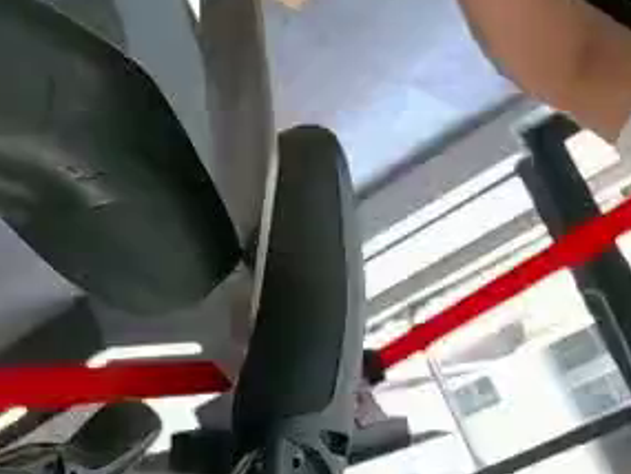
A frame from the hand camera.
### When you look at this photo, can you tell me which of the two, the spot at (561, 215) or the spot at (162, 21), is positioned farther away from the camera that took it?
spot at (561, 215)

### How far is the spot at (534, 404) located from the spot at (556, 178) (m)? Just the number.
0.87

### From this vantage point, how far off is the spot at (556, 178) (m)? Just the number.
3.57

